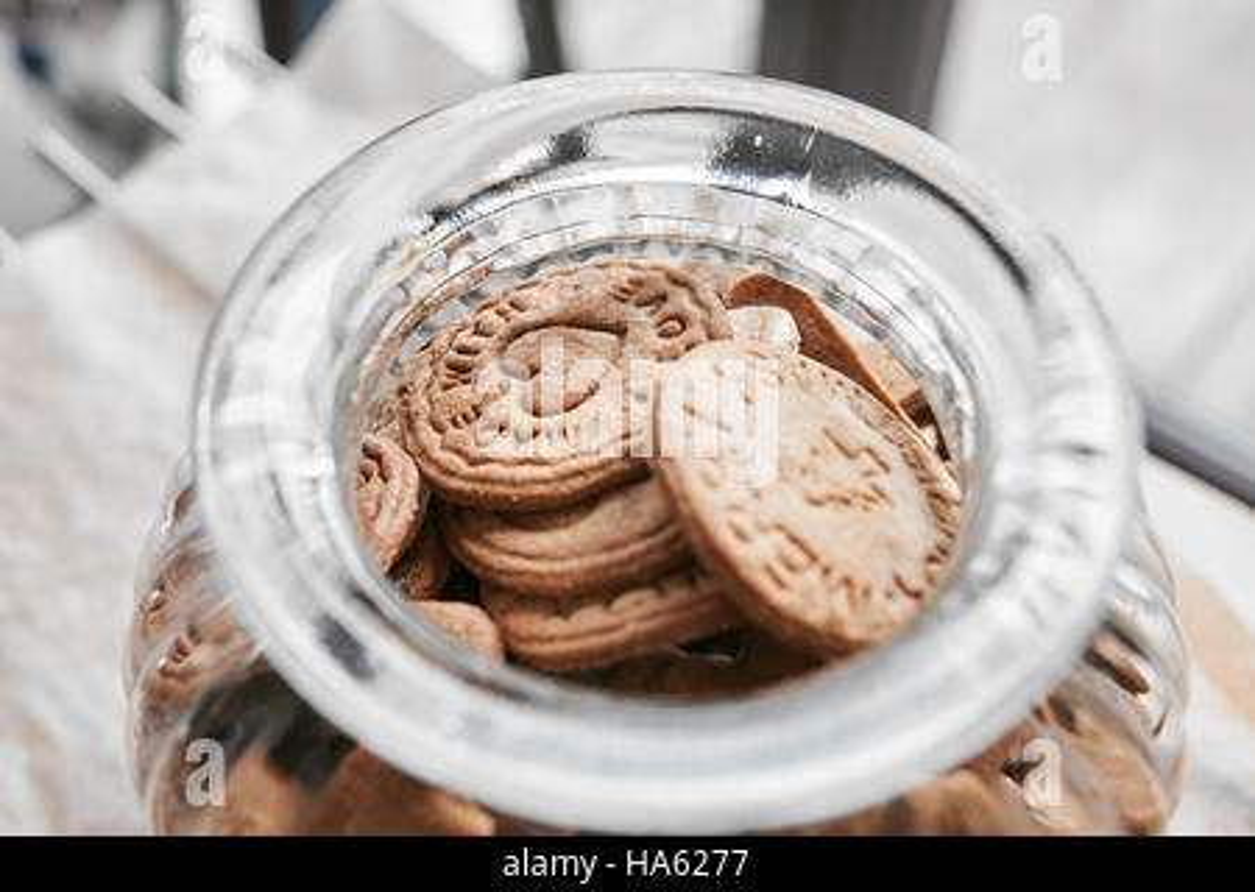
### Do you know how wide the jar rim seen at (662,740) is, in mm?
131mm

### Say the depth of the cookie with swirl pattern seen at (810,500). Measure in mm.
343mm

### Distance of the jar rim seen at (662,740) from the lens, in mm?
316mm

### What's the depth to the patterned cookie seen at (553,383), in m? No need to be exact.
0.37m

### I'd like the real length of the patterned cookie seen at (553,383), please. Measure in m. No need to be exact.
0.05m

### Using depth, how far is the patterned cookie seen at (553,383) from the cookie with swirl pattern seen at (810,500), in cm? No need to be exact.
5cm

